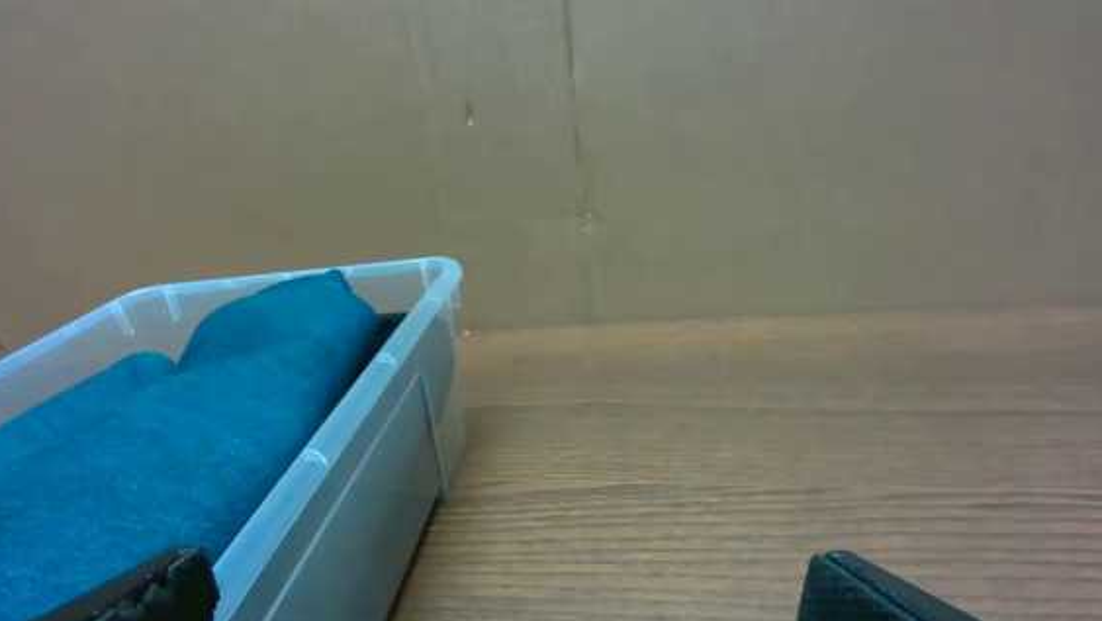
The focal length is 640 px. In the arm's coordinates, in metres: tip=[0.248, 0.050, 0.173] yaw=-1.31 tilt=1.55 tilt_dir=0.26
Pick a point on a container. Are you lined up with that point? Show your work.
Container: at (310, 567)
Where the gripper would land if lowered straight down: below the image
Error right in the image ≈ -0.092 m
Error up in the image ≈ 0.113 m
Image right, in the arm's axes = (cos(yaw), sin(yaw)) = (cos(-1.31), sin(-1.31)) = (0.258, -0.966)
Image up, in the arm's axes = (-sin(yaw), cos(yaw)) = (0.966, 0.258)
Move = error right × image right + error up × image up = -0.092 × (0.258, -0.966) + 0.113 × (0.966, 0.258) = (0.085, 0.118) m
Target = tip + move = (0.248, 0.050) + (0.085, 0.118) = (0.333, 0.168) m
Distance to move = √(0.085² + 0.118²) = 0.145 m
Lined up (within 0.02 m)? 0.145 ≥ 0.02, so no
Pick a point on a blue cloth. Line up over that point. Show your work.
Blue cloth: at (153, 480)
Where the gripper would land if lowered straight down: below the image
Error right in the image ≈ -0.153 m
Error up in the image ≈ 0.133 m
Image right, in the arm's axes = (cos(yaw), sin(yaw)) = (cos(-1.31), sin(-1.31)) = (0.258, -0.966)
Image up, in the arm's axes = (-sin(yaw), cos(yaw)) = (0.966, 0.258)
Move = error right × image right + error up × image up = -0.153 × (0.258, -0.966) + 0.133 × (0.966, 0.258) = (0.089, 0.182) m
Target = tip + move = (0.248, 0.050) + (0.089, 0.182) = (0.337, 0.232) m
Distance to move = √(0.089² + 0.182²) = 0.203 m
Lined up before moving (within 0.02 m)? 0.203 ≥ 0.02, so no
